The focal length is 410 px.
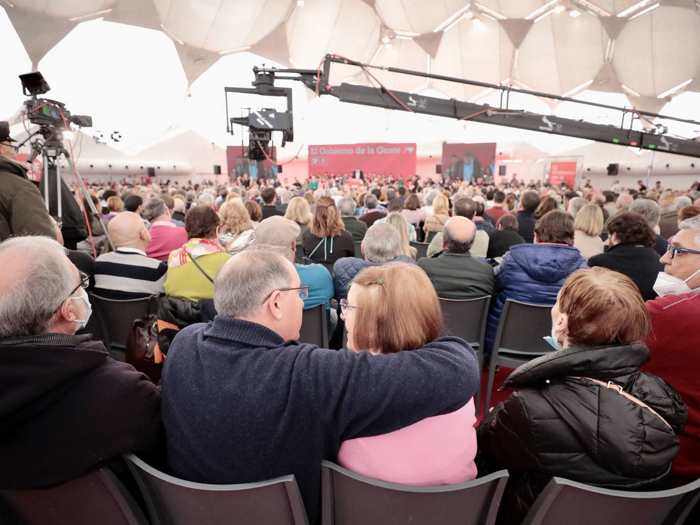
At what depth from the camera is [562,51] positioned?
21.6m

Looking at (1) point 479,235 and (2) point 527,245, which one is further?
(1) point 479,235

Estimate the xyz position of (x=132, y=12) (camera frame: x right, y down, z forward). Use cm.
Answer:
(-1118, -1286, 2077)

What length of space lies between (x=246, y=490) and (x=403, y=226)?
3458mm

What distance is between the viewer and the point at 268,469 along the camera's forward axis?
1.17 metres

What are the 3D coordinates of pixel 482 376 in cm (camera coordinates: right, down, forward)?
(115, 99, 356)

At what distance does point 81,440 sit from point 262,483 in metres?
0.51

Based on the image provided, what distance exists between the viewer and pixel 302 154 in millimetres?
25889

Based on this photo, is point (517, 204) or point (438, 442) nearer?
point (438, 442)

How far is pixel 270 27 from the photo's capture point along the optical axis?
23612 mm

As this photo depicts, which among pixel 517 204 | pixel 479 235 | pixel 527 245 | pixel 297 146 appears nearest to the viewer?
pixel 527 245

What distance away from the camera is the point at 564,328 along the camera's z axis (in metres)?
1.46

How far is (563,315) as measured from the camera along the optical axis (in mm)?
1467

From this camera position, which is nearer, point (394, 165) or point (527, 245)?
point (527, 245)

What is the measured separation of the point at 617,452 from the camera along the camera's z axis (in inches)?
44.4

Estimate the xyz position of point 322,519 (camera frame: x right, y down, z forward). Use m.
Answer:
(-0.08, 0.74, 1.17)

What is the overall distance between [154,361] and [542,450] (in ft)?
6.71

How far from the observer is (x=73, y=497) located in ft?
3.77

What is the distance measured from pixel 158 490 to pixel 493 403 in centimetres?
272

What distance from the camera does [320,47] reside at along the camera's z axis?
78.3ft

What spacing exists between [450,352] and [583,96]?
85.9 feet

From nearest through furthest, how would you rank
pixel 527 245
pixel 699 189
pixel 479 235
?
pixel 527 245 → pixel 479 235 → pixel 699 189

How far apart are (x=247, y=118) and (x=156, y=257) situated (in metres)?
3.03
